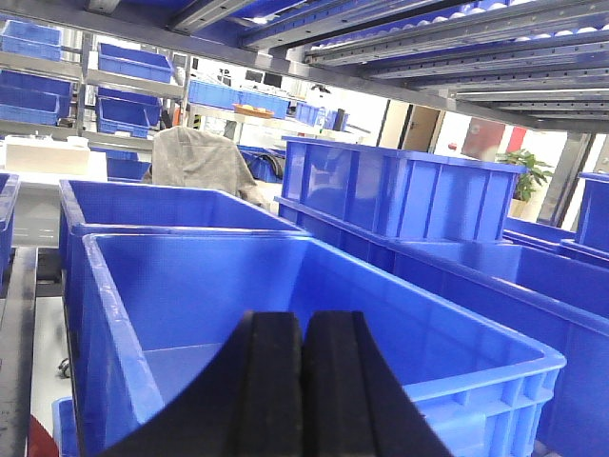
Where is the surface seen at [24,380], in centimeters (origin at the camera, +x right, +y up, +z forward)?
(-28.2, -17.9, 49.1)

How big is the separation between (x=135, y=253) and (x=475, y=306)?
46.1cm

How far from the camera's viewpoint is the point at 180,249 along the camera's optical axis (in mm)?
639

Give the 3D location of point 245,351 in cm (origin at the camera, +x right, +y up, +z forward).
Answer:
(-1.0, -3.0, 9.9)

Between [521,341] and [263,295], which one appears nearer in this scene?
[521,341]

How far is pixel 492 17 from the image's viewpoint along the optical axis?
2.282 ft

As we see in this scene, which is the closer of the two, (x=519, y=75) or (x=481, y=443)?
(x=481, y=443)

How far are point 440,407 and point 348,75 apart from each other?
99.1cm

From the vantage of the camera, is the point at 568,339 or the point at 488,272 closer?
the point at 568,339

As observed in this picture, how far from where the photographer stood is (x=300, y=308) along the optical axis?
2.291ft

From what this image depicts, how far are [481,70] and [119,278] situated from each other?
82.0 cm

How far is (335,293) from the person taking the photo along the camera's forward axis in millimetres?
647

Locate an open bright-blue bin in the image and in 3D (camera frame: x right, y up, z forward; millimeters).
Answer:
[239,287], at (-83, -117, 695)

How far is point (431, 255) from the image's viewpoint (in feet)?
2.44

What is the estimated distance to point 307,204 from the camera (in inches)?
42.30

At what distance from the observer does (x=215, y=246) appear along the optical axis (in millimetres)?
661

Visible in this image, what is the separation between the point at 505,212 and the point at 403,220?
0.26m

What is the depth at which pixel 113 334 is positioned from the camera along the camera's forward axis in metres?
0.32
